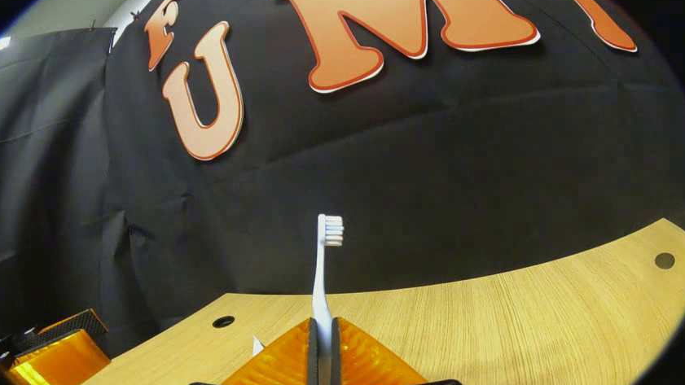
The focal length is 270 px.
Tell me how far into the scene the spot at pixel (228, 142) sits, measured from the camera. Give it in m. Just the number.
0.480
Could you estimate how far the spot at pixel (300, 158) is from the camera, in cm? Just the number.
42.9
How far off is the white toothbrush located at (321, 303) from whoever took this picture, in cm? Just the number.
14.4
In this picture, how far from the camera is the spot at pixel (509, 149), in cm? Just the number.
30.6
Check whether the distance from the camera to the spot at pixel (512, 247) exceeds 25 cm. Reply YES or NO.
YES
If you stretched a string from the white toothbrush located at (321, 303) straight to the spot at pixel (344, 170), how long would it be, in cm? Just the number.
28.9
